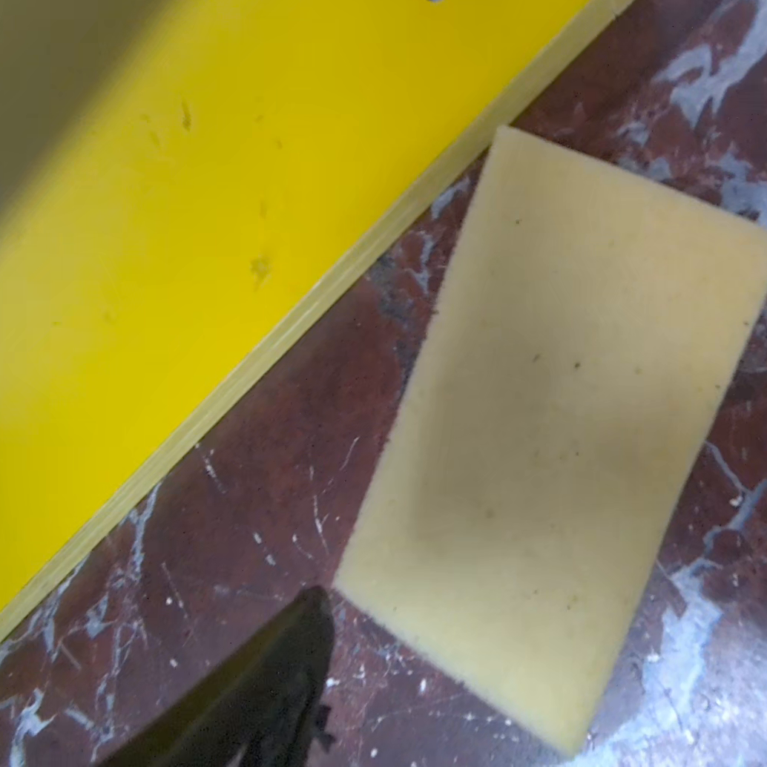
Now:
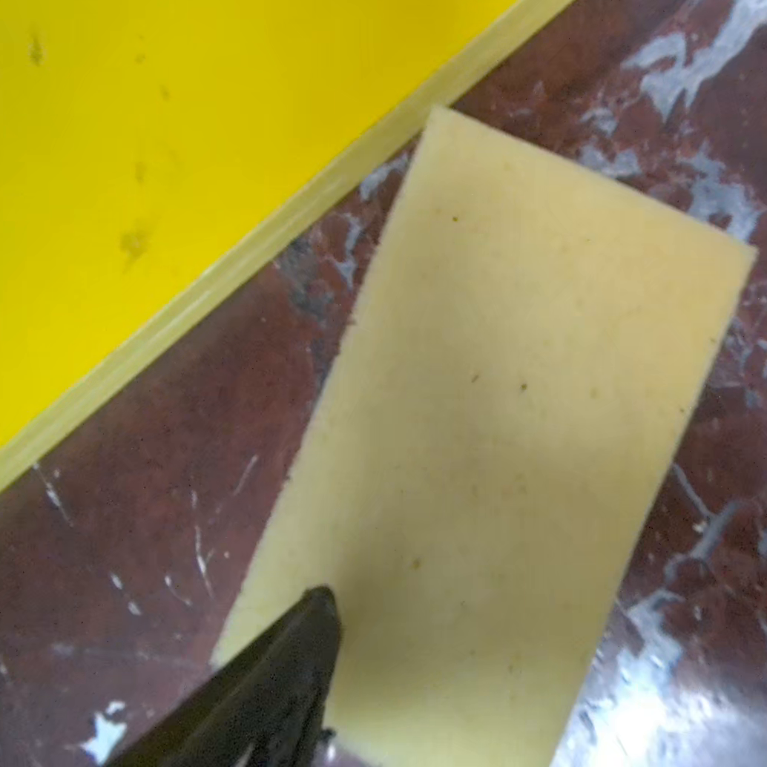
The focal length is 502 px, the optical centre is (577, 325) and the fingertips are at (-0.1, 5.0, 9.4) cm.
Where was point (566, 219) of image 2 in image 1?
[612, 218]
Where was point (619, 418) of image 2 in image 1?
[660, 392]
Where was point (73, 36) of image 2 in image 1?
[212, 105]
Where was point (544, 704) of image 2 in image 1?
[597, 641]
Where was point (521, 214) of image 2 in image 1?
[573, 215]
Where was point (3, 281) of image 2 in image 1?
[169, 302]
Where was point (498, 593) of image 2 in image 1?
[556, 541]
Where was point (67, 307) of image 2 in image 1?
[215, 320]
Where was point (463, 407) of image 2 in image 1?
[526, 383]
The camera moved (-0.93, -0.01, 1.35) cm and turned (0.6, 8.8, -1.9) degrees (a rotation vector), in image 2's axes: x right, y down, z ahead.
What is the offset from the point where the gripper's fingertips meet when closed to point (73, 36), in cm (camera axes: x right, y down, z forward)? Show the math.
Same point in image 1: (212, 105)
Lens distortion: small
Corrected for the turn = (212, 105) rotated by (-0.6, -8.8, 1.9) degrees = (90, 66)
Parallax in y = 66 - 36 = 30 px
Pixels from centre = 66 - 325 = -259 px
Depth = (focal length · move down - pixels from centre · move ahead) / parallax = (502 · (-0.01) - (-259) · 1.35) / 30 = (-5.02 - (-349.65)) / 30 = 344.63 / 30 = 11.5 cm
Right of the camera ≈ -11.6 cm
Down from the camera ≈ -6.2 cm
From the fingertips = (right, down, depth) - fingertips = (-11.6, -6.2, 11.5) - (-0.1, 5.0, 9.4) = (-11.5, -11.2, 2.1) cm
Between the fingers? no
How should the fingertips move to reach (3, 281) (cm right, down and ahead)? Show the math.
Same point in image 1: (169, 302)
Lens distortion: small, but non-square pixels can throw off triangulation
Depth ≈ 12.0 cm
Right of the camera = (x - centre x) · depth / focal length = (3 - 577) · 12.0 / 502 = -13.7 cm
Down from the camera = (y - centre y) · depth / focal length = (281 - 325) · 12.0 / 502 = -1.1 cm
From the fingertips = (right, down, depth) - fingertips = (-13.7, -1.1, 12.0) - (-0.1, 5.0, 9.4) = (-13.6, -6.1, 2.6) cm
Between the fingers? no
